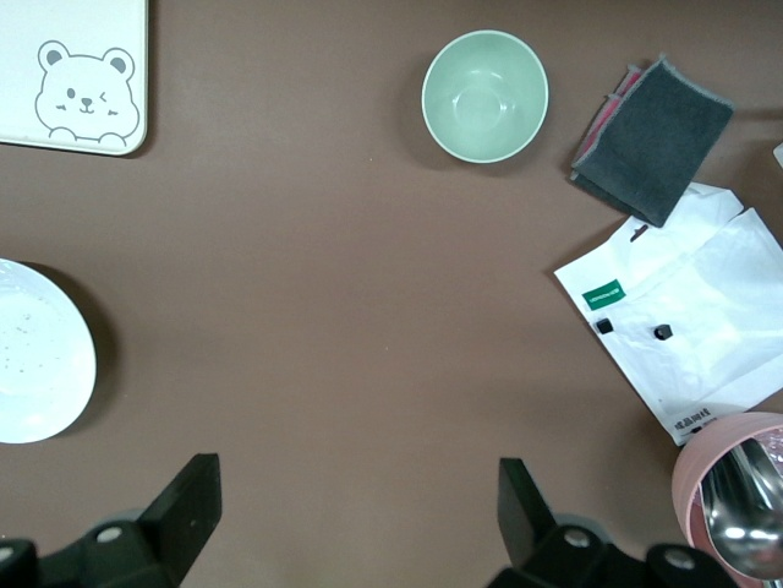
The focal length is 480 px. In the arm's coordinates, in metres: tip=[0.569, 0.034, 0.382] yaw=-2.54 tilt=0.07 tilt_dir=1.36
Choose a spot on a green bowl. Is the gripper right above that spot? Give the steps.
Green bowl: pixel (485, 92)
Going straight down, the gripper lands at: (399, 292)
Offset right in the picture ≈ 0.093 m
Offset up in the picture ≈ 0.213 m
Picture right, in the arm's axes = (cos(yaw), sin(yaw)) = (cos(-2.54), sin(-2.54)) = (-0.824, -0.566)
Picture up, in the arm's axes = (-sin(yaw), cos(yaw)) = (0.566, -0.824)
Move = offset right * picture right + offset up * picture up = 0.093 * (-0.824, -0.566) + 0.213 * (0.566, -0.824) = (0.044, -0.228) m
Target = tip + move = (0.569, 0.034) + (0.044, -0.228) = (0.613, -0.194) m
Distance to move = sqrt(0.044^2 + (-0.228)^2) = 0.232 m
Lined up (within 0.02 m)? 0.232 >= 0.02, so no
